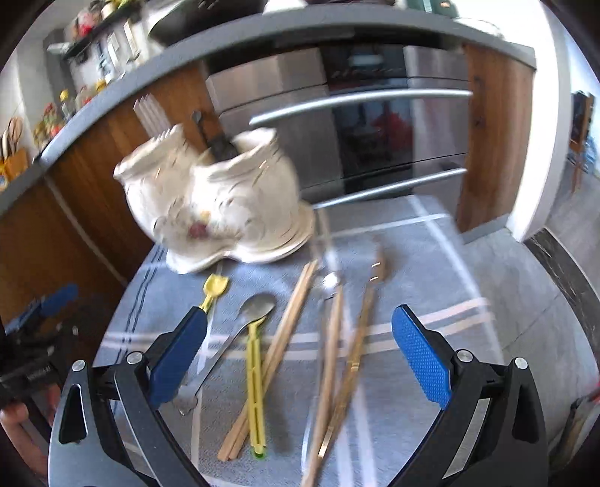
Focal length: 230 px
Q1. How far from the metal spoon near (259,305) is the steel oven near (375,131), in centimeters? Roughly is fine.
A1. 42cm

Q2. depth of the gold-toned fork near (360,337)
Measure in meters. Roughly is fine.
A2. 0.16m

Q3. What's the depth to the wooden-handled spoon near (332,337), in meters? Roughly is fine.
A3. 0.17m

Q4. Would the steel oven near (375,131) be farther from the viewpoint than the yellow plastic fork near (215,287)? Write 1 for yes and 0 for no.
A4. 1

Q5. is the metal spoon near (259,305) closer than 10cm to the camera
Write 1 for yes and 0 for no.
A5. 0

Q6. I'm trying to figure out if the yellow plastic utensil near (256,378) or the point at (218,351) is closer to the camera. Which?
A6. the yellow plastic utensil near (256,378)

